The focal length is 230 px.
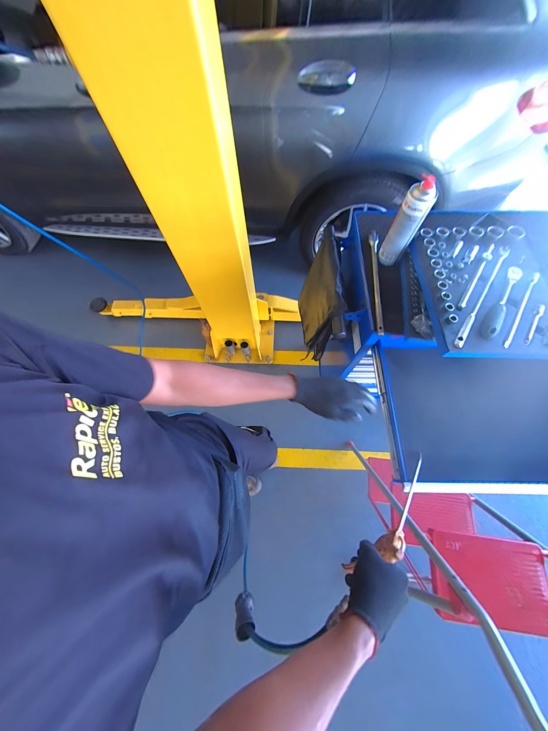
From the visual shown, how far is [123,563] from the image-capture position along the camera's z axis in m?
0.192

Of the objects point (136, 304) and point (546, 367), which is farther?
point (136, 304)

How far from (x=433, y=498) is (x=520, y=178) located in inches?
65.58

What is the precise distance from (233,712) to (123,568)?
11.00 inches

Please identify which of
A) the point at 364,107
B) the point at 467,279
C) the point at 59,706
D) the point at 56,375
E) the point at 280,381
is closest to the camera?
the point at 59,706

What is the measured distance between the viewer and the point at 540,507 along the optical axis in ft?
4.190

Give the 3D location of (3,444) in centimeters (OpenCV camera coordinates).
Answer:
(-18.1, 5.3, 15.7)

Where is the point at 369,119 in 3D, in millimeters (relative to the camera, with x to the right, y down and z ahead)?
(423, -1095, 1044)

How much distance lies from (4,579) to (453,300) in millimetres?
776

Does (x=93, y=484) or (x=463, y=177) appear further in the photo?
(x=463, y=177)

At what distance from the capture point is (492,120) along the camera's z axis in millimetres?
1231

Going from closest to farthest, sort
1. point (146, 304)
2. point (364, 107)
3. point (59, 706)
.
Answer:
point (59, 706) → point (364, 107) → point (146, 304)

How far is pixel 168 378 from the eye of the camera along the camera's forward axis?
39.8cm

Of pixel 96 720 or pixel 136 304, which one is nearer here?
pixel 96 720

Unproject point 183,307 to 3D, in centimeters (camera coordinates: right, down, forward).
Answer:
(-63.4, -40.7, 164.1)

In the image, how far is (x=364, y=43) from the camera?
88.1 centimetres

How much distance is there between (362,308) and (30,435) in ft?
2.320

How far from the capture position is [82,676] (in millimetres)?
153

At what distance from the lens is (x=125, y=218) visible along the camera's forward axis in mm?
1654

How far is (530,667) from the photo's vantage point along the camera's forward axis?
1271 millimetres

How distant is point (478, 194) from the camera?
4.128ft

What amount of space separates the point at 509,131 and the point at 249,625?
227.4 centimetres

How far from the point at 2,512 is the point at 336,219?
1806 millimetres
